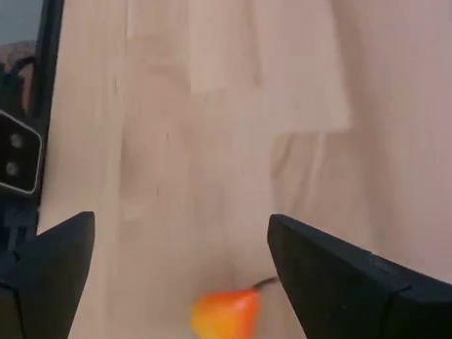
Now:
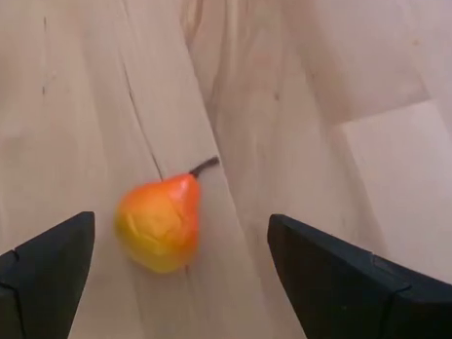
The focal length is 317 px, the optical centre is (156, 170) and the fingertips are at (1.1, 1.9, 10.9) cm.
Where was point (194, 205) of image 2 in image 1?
[251, 320]
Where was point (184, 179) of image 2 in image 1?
[247, 295]
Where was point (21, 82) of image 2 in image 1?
[143, 180]
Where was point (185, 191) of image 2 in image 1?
[245, 308]
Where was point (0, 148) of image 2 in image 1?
[121, 229]
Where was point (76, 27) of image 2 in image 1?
[190, 146]
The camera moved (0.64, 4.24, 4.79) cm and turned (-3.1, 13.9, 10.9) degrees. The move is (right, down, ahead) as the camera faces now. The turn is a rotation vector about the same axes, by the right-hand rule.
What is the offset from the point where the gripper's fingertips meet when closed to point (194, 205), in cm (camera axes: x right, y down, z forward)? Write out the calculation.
In image 1: (251, 320)
Lens distortion: small
Without the rotation = (251, 320) rotated by (3.1, -13.9, -10.9) degrees = (194, 281)
Parallax in y = 281 - 205 = 76 px
Pixels from centre = 281 - 170 = 111 px
Depth = (focal length · move down - pixels from centre · move ahead) / parallax = (317 · 4.24 - 111 · 4.79) / 76 = (1344.08 - 531.69) / 76 = 812.39 / 76 = 10.7 cm
Right of the camera = (x - centre x) · depth / focal length = (194 - 156) · 10.7 / 317 = 1.3 cm
Down from the camera = (y - centre y) · depth / focal length = (205 - 170) · 10.7 / 317 = 1.2 cm
From the fingertips = (right, down, depth) - fingertips = (1.3, 1.2, 10.7) - (1.1, 1.9, 10.9) = (0.2, -0.7, -0.2) cm
Between the fingers? yes
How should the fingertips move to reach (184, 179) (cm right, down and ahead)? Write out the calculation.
In image 1: (247, 295)
Lens distortion: small
Without the rotation = (247, 295) rotated by (3.1, -13.9, -10.9) degrees = (186, 259)
Parallax in y = 259 - 179 = 80 px
Pixels from centre = 259 - 170 = 89 px
Depth = (focal length · move down - pixels from centre · move ahead) / parallax = (317 · 4.24 - 89 · 4.79) / 80 = (1344.08 - 426.31) / 80 = 917.77 / 80 = 11.5 cm
Right of the camera = (x - centre x) · depth / focal length = (184 - 156) · 11.5 / 317 = 1.0 cm
Down from the camera = (y - centre y) · depth / focal length = (179 - 170) · 11.5 / 317 = 0.3 cm
From the fingertips = (right, down, depth) - fingertips = (1.0, 0.3, 11.5) - (1.1, 1.9, 10.9) = (-0.1, -1.6, 0.6) cm
Between the fingers? maybe
